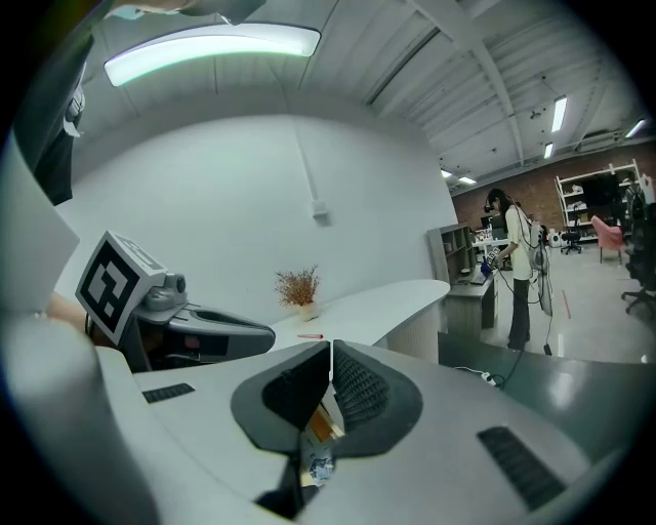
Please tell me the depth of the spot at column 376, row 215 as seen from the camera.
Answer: 116.2 centimetres
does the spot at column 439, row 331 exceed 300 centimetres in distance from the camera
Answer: no
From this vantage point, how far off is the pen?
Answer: 54.7 centimetres
